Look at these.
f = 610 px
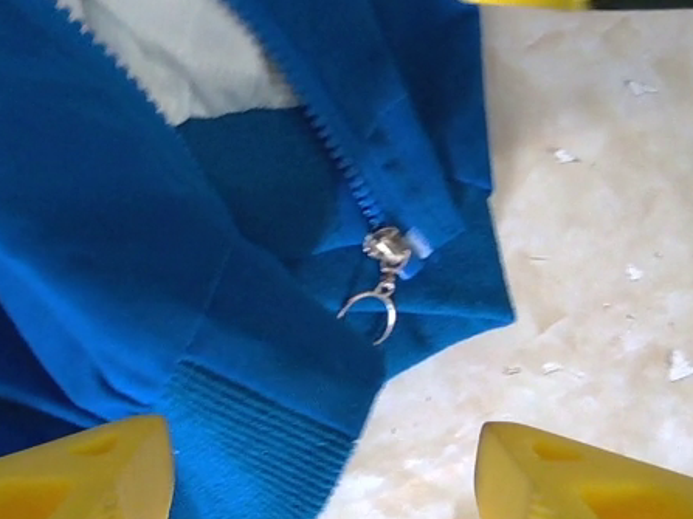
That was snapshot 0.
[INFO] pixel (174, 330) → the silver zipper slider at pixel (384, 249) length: 8.3 cm
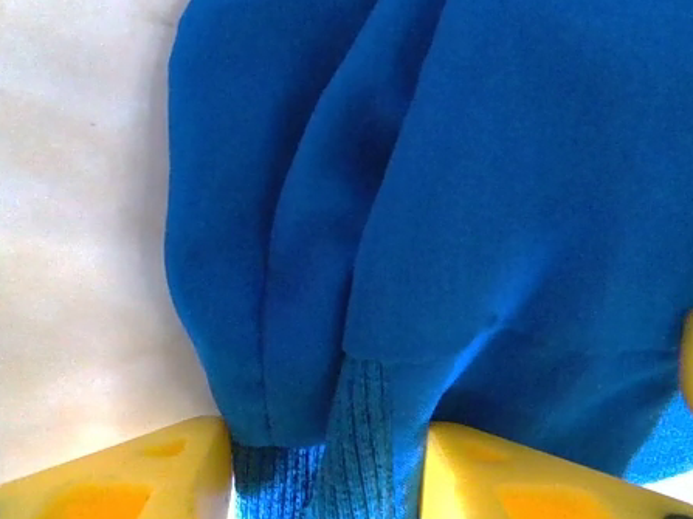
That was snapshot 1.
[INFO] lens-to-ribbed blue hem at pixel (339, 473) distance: 8.1 cm
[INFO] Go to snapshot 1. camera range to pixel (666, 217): 8.7 cm
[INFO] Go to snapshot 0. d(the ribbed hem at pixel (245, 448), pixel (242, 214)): 6.7 cm
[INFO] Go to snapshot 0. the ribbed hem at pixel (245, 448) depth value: 12.3 cm
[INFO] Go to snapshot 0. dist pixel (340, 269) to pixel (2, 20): 10.7 cm
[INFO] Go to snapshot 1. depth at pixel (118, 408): 9.1 cm
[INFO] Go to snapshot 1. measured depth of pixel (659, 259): 8.8 cm
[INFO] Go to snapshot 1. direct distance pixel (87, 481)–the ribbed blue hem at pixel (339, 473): 3.1 cm
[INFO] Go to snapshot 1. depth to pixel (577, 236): 8.5 cm
